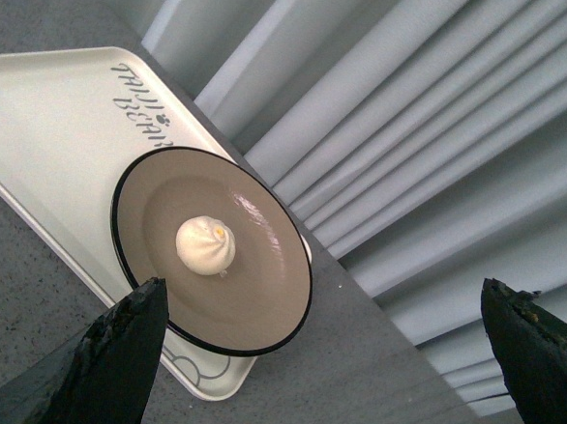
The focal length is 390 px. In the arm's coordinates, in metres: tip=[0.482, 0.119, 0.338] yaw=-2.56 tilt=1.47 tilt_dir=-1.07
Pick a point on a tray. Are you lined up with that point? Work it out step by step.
Tray: at (53, 122)
Going straight down, the gripper lands: below the image
Offset right in the image: about -0.125 m
Offset up in the image: about 0.269 m
Image right, in the arm's axes = (cos(yaw), sin(yaw)) = (cos(-2.56), sin(-2.56)) = (-0.836, -0.549)
Image up, in the arm's axes = (-sin(yaw), cos(yaw)) = (0.549, -0.836)
Move = offset right * image right + offset up * image up = -0.125 * (-0.836, -0.549) + 0.269 * (0.549, -0.836) = (0.252, -0.156) m
New position = tip + move = (0.482, 0.119) + (0.252, -0.156) = (0.734, -0.037) m
Distance to move = sqrt(0.252^2 + (-0.156)^2) = 0.296 m
Lined up (within 0.02 m)? 0.296 >= 0.02, so no
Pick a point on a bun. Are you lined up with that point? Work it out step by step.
Bun: at (207, 246)
Going straight down, the gripper lands: below the image
Offset right in the image: about 0.039 m
Offset up in the image: about 0.170 m
Image right, in the arm's axes = (cos(yaw), sin(yaw)) = (cos(-2.56), sin(-2.56)) = (-0.836, -0.549)
Image up, in the arm's axes = (-sin(yaw), cos(yaw)) = (0.549, -0.836)
Move = offset right * image right + offset up * image up = 0.039 * (-0.836, -0.549) + 0.170 * (0.549, -0.836) = (0.061, -0.164) m
New position = tip + move = (0.482, 0.119) + (0.061, -0.164) = (0.543, -0.045) m
Distance to move = sqrt(0.061^2 + (-0.164)^2) = 0.175 m
Lined up (within 0.02 m)? 0.175 >= 0.02, so no
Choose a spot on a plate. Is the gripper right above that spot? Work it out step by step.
Plate: at (256, 291)
Going straight down, the gripper lands: below the image
Offset right in the image: about 0.110 m
Offset up in the image: about 0.177 m
Image right, in the arm's axes = (cos(yaw), sin(yaw)) = (cos(-2.56), sin(-2.56)) = (-0.836, -0.549)
Image up, in the arm's axes = (-sin(yaw), cos(yaw)) = (0.549, -0.836)
Move = offset right * image right + offset up * image up = 0.110 * (-0.836, -0.549) + 0.177 * (0.549, -0.836) = (0.005, -0.208) m
New position = tip + move = (0.482, 0.119) + (0.005, -0.208) = (0.487, -0.089) m
Distance to move = sqrt(0.005^2 + (-0.208)^2) = 0.208 m
Lined up (within 0.02 m)? 0.208 >= 0.02, so no
